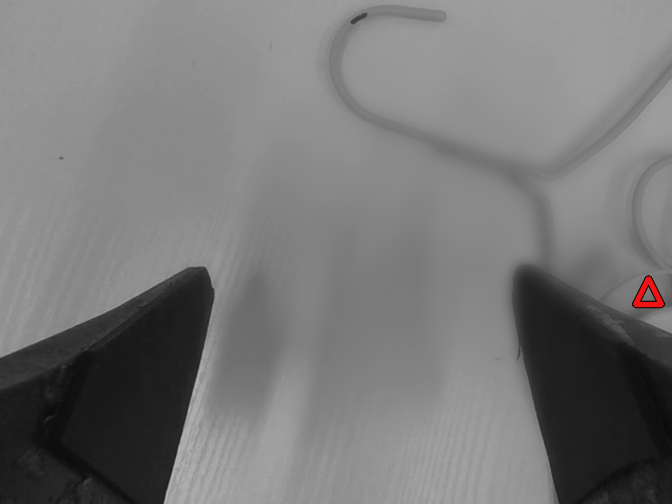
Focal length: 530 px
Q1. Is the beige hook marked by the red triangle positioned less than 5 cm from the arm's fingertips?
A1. no

